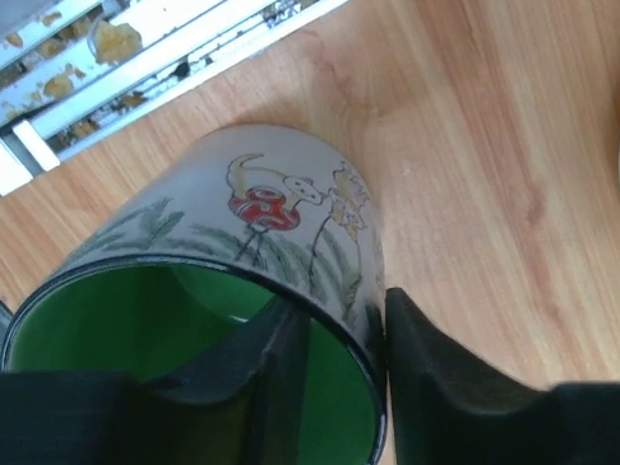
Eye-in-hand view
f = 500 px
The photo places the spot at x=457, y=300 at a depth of 0.237m.
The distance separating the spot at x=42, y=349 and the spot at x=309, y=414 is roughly 0.079m.
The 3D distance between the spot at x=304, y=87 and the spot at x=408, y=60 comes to 0.043m.
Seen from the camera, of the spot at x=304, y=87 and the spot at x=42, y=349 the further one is the spot at x=304, y=87.
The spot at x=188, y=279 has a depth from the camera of 0.213m.
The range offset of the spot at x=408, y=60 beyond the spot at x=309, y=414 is 0.030m.
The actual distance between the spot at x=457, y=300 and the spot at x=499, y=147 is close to 0.077m.
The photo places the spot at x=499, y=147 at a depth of 0.201m.
